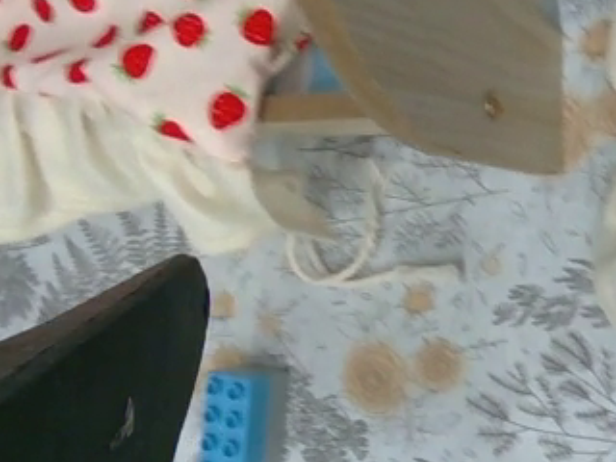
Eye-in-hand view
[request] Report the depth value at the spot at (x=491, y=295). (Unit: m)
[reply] 0.442 meters
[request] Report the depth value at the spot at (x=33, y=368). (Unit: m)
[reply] 0.098 meters
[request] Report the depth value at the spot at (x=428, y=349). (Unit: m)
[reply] 0.465 meters
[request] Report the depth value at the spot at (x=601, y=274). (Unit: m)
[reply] 0.388 meters
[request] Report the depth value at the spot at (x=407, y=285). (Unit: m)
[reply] 0.472 meters
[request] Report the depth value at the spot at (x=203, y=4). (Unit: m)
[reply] 0.372 meters
